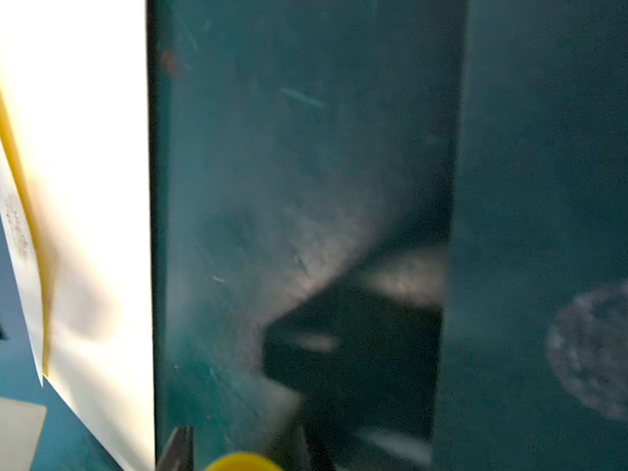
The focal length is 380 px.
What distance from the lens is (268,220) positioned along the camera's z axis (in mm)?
82

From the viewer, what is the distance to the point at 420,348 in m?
0.076

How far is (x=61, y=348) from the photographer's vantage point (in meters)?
0.170

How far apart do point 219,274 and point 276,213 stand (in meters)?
0.026

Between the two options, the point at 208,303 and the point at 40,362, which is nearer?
the point at 208,303

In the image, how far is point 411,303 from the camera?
0.074 meters

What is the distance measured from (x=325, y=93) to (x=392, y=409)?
0.199ft

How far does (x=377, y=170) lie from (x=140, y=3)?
0.062m

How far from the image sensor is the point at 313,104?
0.227ft

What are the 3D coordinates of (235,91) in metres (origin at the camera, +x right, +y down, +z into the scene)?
(-0.016, -0.028, 0.076)

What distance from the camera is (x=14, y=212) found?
0.141m

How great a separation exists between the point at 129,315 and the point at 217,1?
0.324 feet

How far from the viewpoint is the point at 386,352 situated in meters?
0.080

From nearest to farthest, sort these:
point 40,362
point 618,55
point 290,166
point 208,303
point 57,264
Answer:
point 618,55 < point 290,166 < point 208,303 < point 57,264 < point 40,362

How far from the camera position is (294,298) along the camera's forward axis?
8.7 centimetres

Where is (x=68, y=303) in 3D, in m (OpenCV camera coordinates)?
(-0.109, 0.028, 0.148)

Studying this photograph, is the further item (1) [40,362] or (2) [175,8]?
(1) [40,362]

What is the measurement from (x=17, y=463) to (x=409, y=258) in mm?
118

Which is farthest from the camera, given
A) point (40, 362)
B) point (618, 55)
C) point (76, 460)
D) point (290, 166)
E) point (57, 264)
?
point (76, 460)

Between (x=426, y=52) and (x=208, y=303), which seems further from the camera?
(x=208, y=303)

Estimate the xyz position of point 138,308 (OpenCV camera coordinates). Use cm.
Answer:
(-6.0, 2.3, 11.9)

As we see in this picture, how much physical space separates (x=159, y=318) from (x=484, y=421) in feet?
0.298

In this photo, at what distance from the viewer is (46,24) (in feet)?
0.311
